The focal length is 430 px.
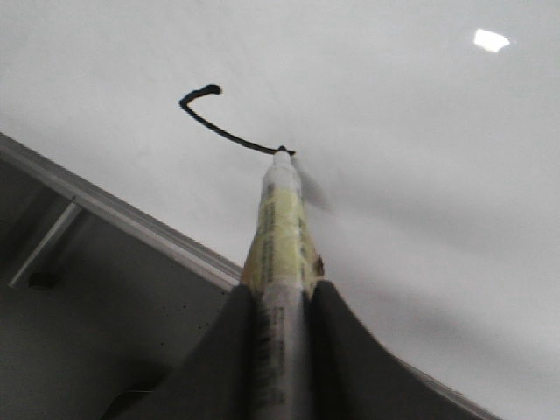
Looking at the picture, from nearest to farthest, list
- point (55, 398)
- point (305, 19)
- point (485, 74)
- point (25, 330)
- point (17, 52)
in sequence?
point (485, 74)
point (305, 19)
point (17, 52)
point (55, 398)
point (25, 330)

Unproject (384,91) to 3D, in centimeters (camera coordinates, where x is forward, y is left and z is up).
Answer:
(16.0, -3.8, 4.1)

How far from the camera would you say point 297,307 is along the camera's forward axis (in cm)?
10.5

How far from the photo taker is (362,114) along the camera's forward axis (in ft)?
0.55

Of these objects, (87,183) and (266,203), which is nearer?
(266,203)

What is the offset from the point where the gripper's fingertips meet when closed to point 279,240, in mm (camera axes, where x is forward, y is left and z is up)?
(10, 2, 20)

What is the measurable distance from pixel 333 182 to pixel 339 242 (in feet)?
0.10

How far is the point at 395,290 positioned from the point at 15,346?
1266 mm

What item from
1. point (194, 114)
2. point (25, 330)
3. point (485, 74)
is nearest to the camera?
point (485, 74)

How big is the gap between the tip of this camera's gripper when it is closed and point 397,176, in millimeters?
82

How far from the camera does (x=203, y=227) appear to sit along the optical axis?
0.24 m

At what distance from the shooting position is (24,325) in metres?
1.16

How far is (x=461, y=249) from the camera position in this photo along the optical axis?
172 millimetres

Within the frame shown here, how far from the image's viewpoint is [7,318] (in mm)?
1172

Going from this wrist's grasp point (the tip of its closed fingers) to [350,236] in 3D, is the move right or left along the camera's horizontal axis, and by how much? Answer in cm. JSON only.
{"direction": "right", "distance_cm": 3.0}

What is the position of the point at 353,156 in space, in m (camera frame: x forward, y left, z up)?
(0.178, -0.029, 0.019)

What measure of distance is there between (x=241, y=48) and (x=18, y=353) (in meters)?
1.26

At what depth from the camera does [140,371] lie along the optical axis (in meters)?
1.08

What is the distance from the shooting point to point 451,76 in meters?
0.15

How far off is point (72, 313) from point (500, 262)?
1.22m

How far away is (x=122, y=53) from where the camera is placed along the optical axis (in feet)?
0.71

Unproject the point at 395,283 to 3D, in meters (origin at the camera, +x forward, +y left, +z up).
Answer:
(0.193, -0.050, -0.037)

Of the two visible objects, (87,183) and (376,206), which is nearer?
(376,206)

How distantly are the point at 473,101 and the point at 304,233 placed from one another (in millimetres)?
74

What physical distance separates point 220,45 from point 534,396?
0.20 m

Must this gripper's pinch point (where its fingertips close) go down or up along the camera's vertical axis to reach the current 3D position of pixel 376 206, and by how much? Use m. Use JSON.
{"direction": "up", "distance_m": 0.029}

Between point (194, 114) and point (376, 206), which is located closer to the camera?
point (376, 206)
